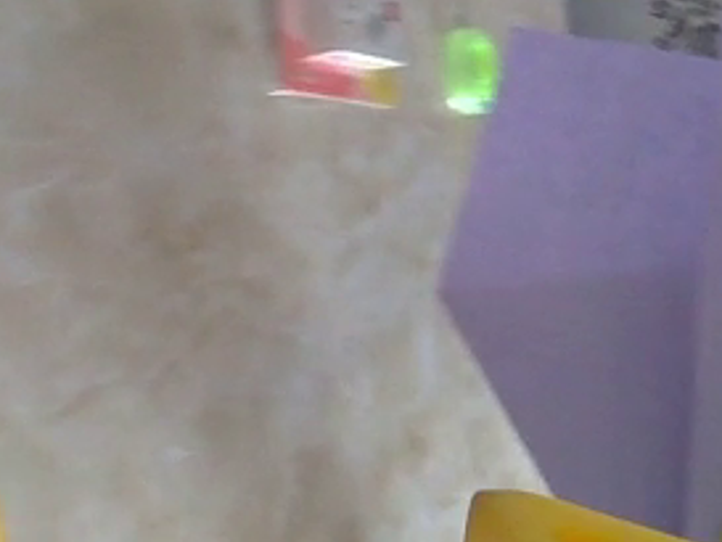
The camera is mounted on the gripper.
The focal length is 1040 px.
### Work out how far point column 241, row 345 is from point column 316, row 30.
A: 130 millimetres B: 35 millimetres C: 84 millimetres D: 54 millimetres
A

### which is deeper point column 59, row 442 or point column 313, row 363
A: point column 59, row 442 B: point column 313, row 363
B

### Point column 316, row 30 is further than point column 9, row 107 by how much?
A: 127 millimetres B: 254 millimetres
A

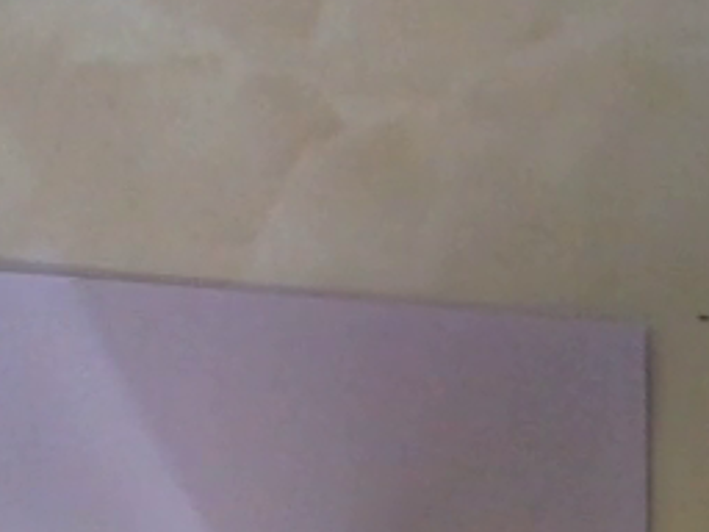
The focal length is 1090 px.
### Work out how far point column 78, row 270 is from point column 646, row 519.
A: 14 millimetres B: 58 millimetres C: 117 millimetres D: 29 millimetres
B

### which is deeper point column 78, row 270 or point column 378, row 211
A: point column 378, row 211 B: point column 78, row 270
B

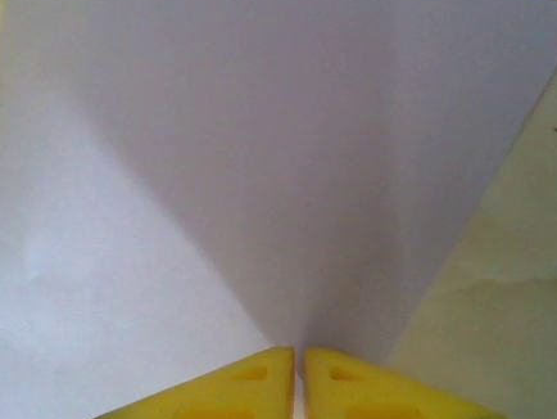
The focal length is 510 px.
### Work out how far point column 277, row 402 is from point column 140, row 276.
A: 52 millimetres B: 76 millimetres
A

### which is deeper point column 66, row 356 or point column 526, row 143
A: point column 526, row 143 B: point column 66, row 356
B

